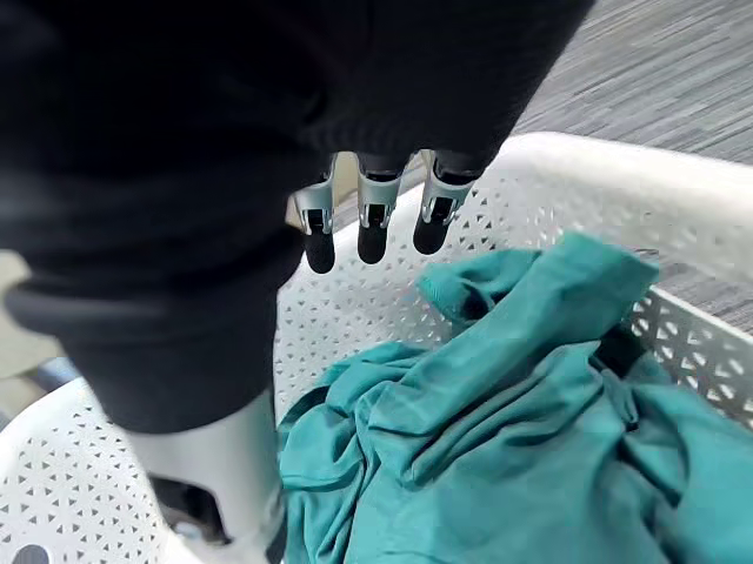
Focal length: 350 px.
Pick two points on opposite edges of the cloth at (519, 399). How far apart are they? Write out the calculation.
Real span ≈ 22.9 cm
Opposite edges: (301, 399), (701, 399)
Span in the image = 701 - 301 = 400 px
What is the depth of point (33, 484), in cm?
22.0
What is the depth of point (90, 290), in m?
0.044
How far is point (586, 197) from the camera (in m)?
0.170
